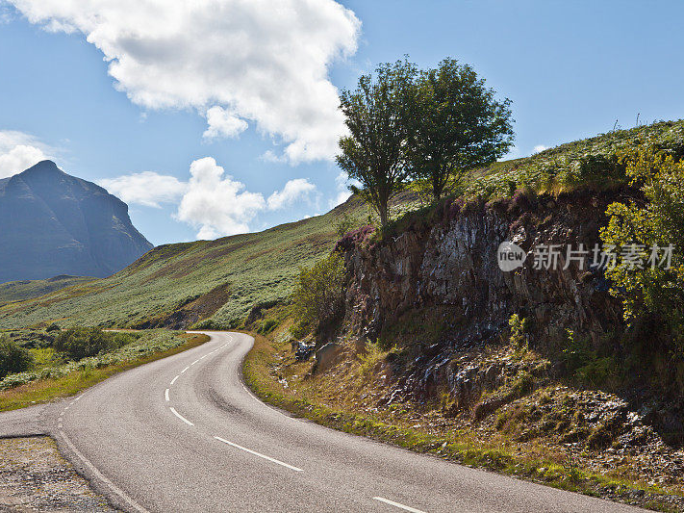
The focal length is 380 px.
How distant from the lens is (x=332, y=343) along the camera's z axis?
83.0ft

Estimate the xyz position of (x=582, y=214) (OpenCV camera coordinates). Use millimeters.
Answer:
(8538, -1507, 14033)

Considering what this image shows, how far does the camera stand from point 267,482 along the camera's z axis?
9329 mm

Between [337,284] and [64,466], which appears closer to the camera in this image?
[64,466]

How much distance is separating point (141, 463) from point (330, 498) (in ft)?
18.6

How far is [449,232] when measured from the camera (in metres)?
19.9

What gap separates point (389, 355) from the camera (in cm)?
1979

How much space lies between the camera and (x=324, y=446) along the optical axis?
12127 mm

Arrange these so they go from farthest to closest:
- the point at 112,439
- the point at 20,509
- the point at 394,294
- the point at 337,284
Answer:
the point at 337,284, the point at 394,294, the point at 112,439, the point at 20,509

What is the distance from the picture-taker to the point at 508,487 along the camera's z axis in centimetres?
894

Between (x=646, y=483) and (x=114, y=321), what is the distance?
87.0 m

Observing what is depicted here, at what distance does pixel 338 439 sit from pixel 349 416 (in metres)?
2.54

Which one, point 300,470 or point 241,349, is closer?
point 300,470

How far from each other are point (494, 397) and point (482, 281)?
5553mm

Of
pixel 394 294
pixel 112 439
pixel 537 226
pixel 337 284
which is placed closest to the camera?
pixel 112 439

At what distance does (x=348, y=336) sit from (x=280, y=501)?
1788cm

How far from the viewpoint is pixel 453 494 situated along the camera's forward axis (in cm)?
859

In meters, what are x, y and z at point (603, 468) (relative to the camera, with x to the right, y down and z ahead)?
(6.36, 5.16, 9.63)

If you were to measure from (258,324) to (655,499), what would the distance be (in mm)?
49880

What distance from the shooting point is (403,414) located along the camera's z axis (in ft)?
50.9

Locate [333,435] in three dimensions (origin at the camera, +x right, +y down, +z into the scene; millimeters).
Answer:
(-321, 6285, 13467)

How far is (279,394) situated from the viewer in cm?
2008

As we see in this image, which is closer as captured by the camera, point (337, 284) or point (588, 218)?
point (588, 218)
